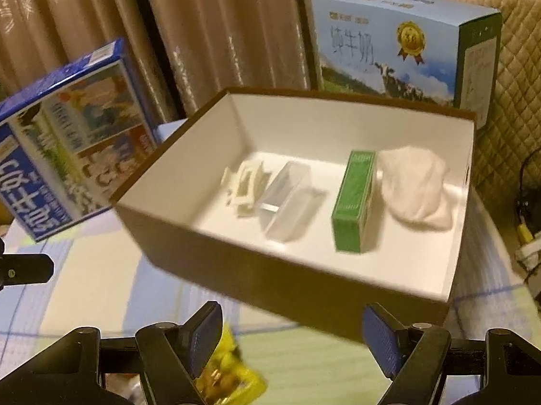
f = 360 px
- camera fixed. does the dark blue milk carton box at (62, 150) move left or right to get centred horizontally?
- Right.
- which way would the light blue milk box at (397, 45) have to go, left or right, to be in the middle of the frame horizontally?
- Left.
- Is the green carton at (355, 204) narrow enough for the fingers, given they open to 57 mm? (Y/N)
- Y.
- Work out the camera-relative left/right, up/down and forward/back move that takes the cream clip at (245, 184) to the spot where the light blue milk box at (397, 45) is. No need to be exact.
- Right: 206 mm / up: 188 mm / back: 52 mm.
- In the wrist camera image, does the cream clip need to be moved right or left to be at the green carton at (355, 204)?
- Right.
- For a robot that picked up the green carton at (355, 204), which way would it carry it to reach the open brown box at (273, 280), left or right in the frame?
- Left.
- Going from the yellow packet at (230, 376) to the open brown box at (273, 280), what are the camera-frame left/right, up/down and forward/back distances? No need to be exact.
- Right: 43 mm / up: 95 mm / back: 15 mm.
- To reach the green carton at (355, 204) in this image, which way should the yellow packet go vertically?
- Up.
